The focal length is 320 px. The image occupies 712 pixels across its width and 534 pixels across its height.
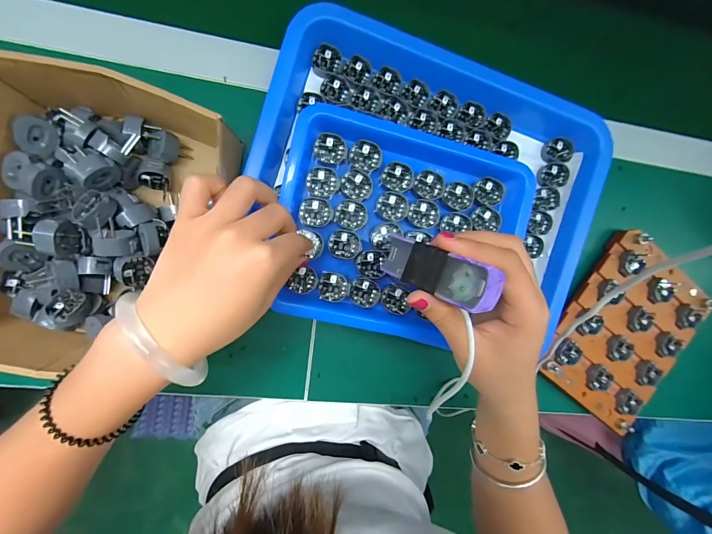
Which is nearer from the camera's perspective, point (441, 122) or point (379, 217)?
point (379, 217)

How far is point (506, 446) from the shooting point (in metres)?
0.245

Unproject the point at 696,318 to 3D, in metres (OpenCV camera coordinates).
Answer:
(0.377, 0.057, 0.357)

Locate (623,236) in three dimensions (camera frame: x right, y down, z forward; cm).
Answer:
(29.1, -3.3, 35.2)

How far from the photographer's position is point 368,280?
0.289m

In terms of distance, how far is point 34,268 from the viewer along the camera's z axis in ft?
0.829

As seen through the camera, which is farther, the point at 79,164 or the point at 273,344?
the point at 273,344

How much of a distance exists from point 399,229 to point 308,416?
0.745 feet

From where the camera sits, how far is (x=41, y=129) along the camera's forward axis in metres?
0.253

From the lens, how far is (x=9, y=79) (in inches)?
9.31

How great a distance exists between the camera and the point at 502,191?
0.298 meters

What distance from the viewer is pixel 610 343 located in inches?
13.90

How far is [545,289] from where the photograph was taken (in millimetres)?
334

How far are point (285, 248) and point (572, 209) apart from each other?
0.298m

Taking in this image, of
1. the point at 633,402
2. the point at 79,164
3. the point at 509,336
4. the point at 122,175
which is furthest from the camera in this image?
the point at 633,402

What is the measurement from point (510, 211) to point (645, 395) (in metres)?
0.270

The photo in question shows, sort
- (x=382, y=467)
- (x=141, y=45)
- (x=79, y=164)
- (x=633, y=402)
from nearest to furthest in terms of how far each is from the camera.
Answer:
(x=79, y=164) < (x=382, y=467) < (x=633, y=402) < (x=141, y=45)

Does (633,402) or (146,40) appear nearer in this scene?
(633,402)

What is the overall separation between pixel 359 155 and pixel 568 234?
227 millimetres

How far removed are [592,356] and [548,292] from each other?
9.8 cm

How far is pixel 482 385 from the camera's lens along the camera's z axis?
217mm

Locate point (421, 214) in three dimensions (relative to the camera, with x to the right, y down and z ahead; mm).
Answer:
(59, -48, 292)

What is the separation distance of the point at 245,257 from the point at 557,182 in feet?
1.048
